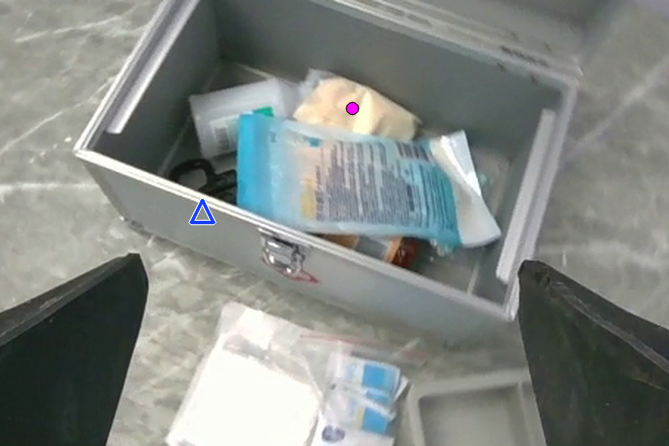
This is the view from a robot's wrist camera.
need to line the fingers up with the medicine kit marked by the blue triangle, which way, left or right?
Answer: Left
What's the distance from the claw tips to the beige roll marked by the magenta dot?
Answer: 31.4 cm
